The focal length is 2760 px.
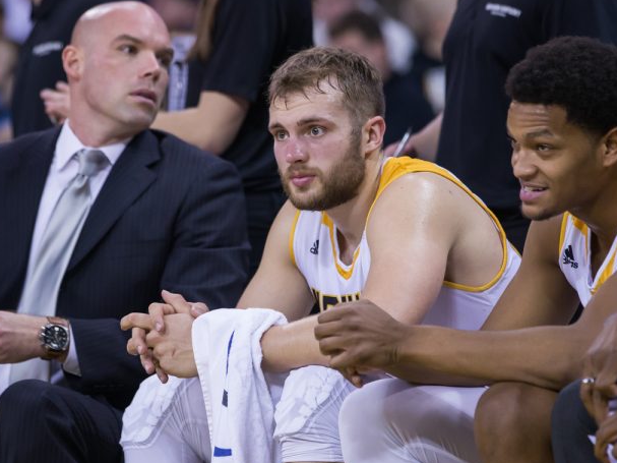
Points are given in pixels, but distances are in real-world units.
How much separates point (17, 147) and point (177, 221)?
0.79m

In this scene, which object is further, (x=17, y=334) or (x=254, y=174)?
(x=254, y=174)

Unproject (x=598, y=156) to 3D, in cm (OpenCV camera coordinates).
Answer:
(68, -18, 648)

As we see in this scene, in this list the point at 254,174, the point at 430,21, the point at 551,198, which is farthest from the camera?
the point at 430,21

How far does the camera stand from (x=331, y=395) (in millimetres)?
6841

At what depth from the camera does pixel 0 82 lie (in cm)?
1670

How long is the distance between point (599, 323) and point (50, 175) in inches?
119

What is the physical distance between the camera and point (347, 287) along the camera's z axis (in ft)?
24.3

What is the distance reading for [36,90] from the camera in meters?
9.98

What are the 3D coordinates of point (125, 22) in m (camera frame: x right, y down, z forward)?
(-0.60, -0.68, 8.99)

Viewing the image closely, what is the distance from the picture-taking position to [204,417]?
23.9 feet

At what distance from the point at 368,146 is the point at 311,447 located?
1056mm

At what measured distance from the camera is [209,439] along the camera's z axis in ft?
23.9

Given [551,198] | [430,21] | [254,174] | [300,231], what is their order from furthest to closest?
[430,21], [254,174], [300,231], [551,198]

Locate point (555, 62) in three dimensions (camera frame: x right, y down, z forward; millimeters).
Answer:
(585, -400, 6558)

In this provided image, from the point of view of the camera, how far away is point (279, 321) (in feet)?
23.3

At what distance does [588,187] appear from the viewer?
6.47 metres

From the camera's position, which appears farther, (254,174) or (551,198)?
(254,174)

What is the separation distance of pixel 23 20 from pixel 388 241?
12.3 m

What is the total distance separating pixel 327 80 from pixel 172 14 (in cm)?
930

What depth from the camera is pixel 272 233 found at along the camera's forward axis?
7851mm

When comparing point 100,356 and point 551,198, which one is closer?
point 551,198

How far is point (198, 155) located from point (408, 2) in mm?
7938
